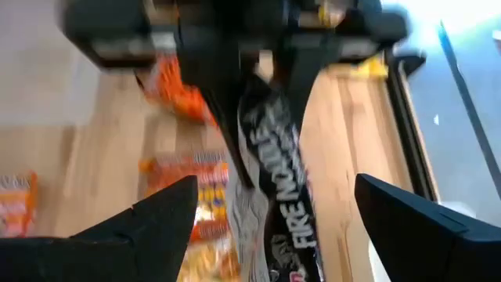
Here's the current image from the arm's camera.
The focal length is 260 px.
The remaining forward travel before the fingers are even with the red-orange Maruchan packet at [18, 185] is 151 mm.
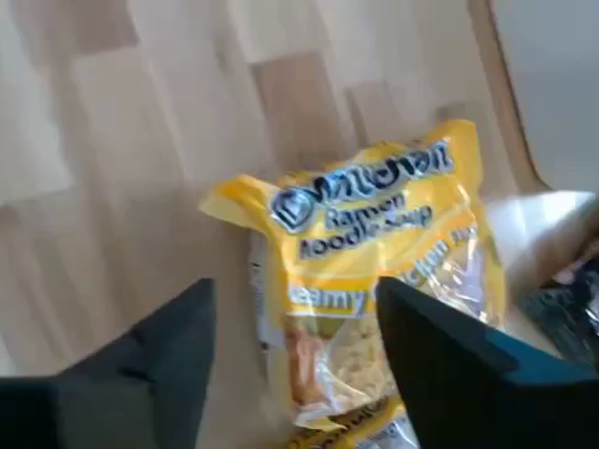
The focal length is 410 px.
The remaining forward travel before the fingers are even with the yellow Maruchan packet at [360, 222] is 53 mm.
